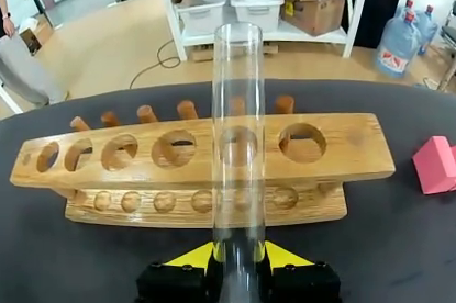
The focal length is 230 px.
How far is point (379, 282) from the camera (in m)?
0.140
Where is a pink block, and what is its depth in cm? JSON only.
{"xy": [434, 161], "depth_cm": 15.5}
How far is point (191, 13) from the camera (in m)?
1.155
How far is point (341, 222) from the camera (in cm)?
16.7
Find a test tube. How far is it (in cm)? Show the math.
Location: (240, 134)
Endpoints: (212, 214), (264, 214)
Size in the image = 264 - 212 = 52 px
Actual size ~ 2.1 cm
Depth = focal length * actual size / size in the image = 230 * 2.1 / 52 = 9.3 cm
